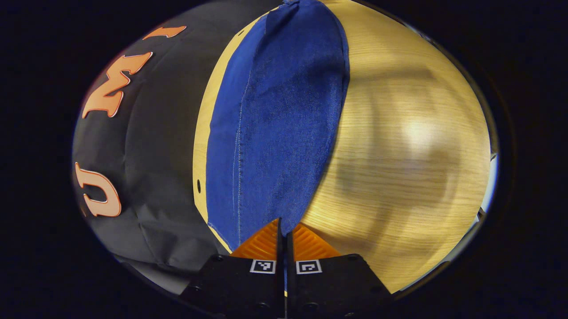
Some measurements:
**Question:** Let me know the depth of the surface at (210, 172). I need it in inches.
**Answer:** about 13.2 in

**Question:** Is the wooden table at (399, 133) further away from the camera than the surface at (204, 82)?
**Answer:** no

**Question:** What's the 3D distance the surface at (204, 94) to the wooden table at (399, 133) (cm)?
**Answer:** about 79.8 cm

